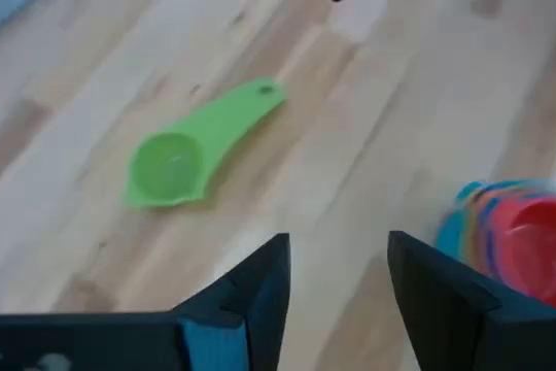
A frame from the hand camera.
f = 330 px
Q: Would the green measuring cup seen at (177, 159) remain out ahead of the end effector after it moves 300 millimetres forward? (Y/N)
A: N
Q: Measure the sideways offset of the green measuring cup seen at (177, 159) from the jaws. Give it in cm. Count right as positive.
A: -10.2
